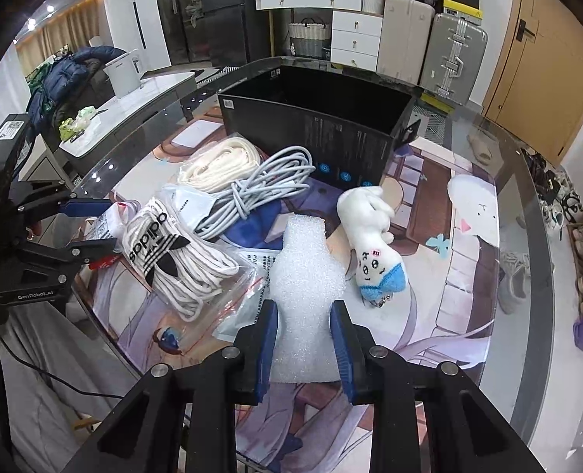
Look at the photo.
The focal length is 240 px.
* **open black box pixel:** (315, 128)
